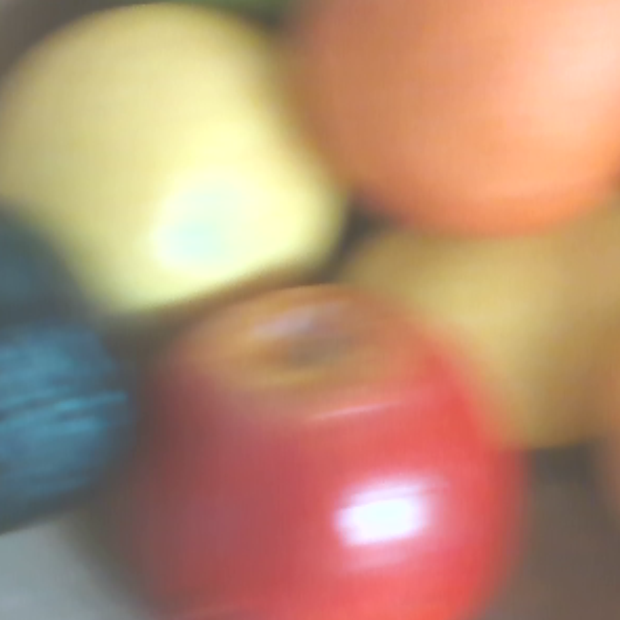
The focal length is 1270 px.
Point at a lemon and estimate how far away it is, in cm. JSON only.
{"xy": [143, 137], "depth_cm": 24.9}
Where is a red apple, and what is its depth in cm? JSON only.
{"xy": [322, 520], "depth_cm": 22.8}
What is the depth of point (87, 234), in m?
0.253
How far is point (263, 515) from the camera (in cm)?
23.2
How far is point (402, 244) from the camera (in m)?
0.267
